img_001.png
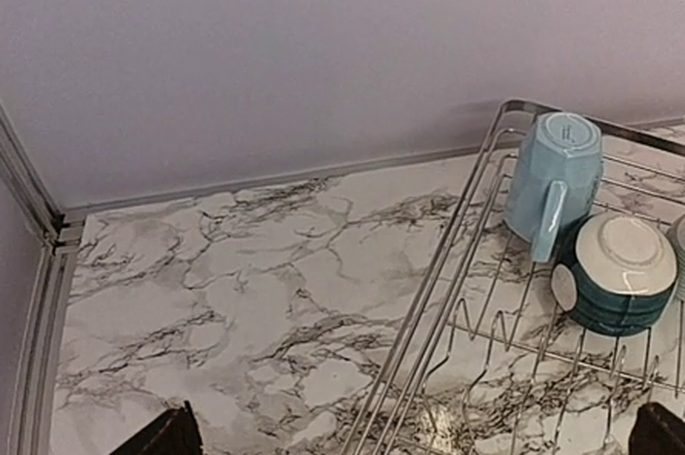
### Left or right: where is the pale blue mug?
right

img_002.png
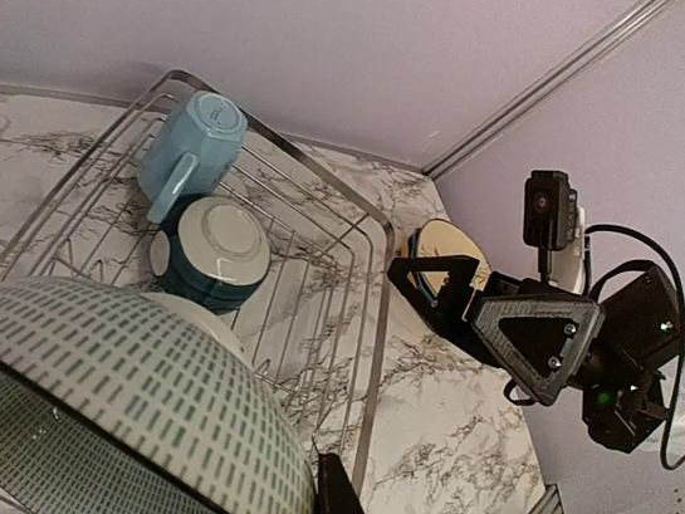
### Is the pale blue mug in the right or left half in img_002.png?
left

